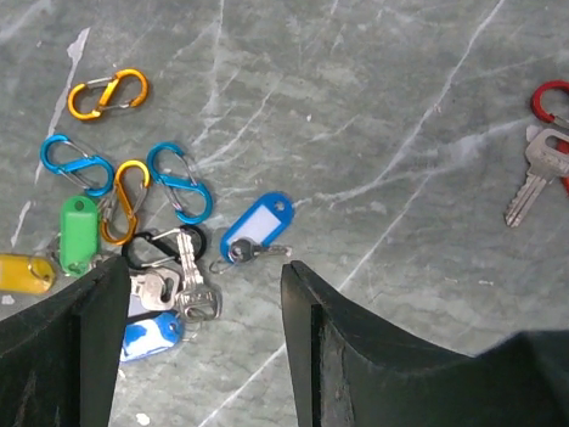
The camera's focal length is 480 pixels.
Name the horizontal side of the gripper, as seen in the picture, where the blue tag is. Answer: left
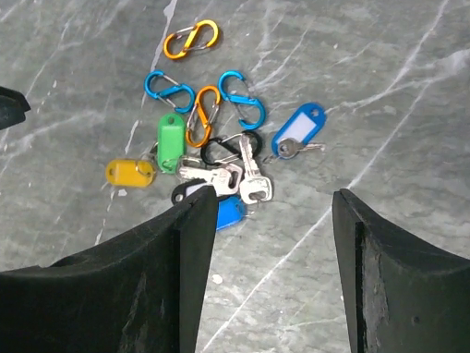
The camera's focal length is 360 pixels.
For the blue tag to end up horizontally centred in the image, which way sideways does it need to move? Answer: left
